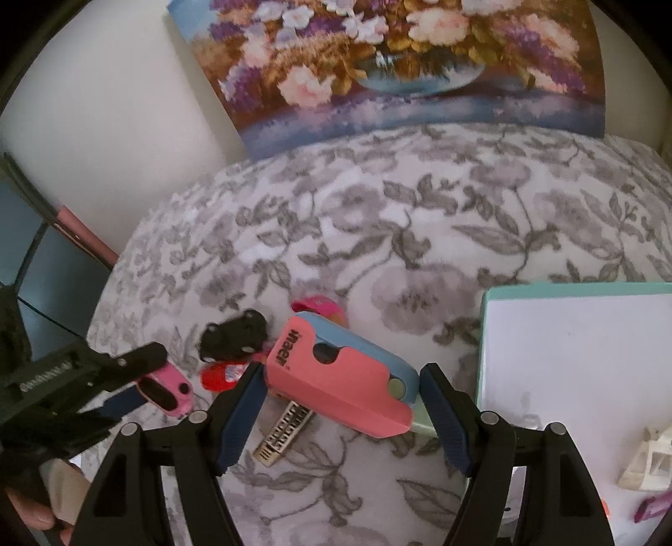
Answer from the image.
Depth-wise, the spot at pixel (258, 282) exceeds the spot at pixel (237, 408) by 16.8 cm.
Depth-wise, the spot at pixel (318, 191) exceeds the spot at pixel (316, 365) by 17.8 cm.
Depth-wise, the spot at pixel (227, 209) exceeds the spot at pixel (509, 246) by 18.8 cm.
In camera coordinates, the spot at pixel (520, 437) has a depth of 6.1 cm.
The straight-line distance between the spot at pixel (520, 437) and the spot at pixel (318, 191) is 29.2 cm.
